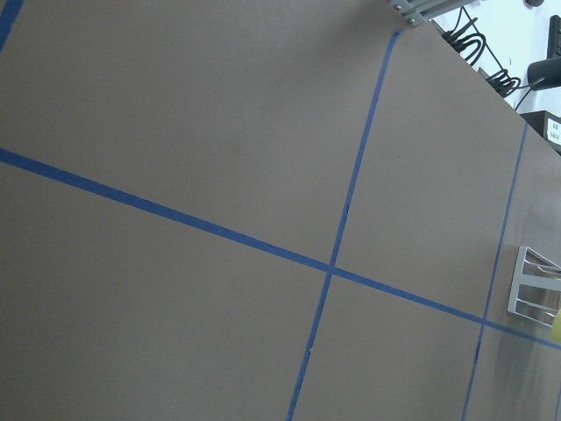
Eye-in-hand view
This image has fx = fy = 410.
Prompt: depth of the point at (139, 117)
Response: 37.8cm.

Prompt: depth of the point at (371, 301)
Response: 56.5cm.

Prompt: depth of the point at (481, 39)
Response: 73.8cm.

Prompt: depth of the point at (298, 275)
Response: 49.1cm.

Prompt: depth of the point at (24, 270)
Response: 33.1cm.

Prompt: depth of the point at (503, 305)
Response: 77.4cm.

